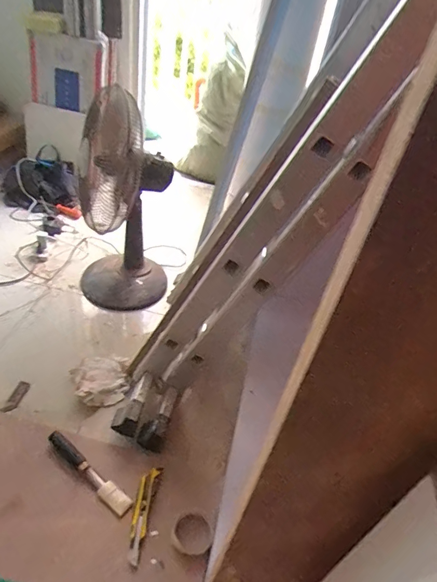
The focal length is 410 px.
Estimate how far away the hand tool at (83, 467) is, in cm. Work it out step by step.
Edge pixels: (50, 434), (127, 511)
Real size parallel to the image plane ~ 23.9 cm
Size in pixels = sqrt((127 - 50)**2 + (511 - 434)**2) = 109 px
Depth = focal length * real size / size in pixels = 410 * 23.9 / 109 = 89.9 cm
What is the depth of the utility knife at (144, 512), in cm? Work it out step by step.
Edge pixels: (155, 467), (129, 566)
Real size parallel to the image plane ~ 21.2 cm
Size in pixels = sqrt((155 - 129)**2 + (566 - 467)**2) = 102 px
Depth = focal length * real size / size in pixels = 410 * 21.2 / 102 = 85.2 cm
